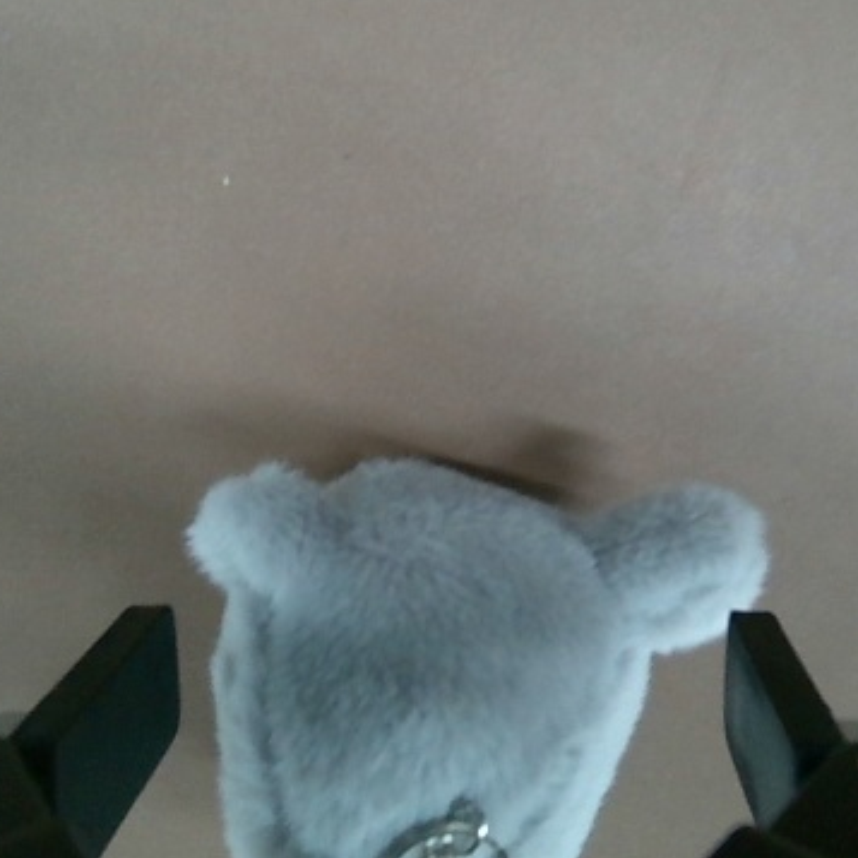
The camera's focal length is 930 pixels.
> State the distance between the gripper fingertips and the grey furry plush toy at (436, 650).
Approximately 0.017 m
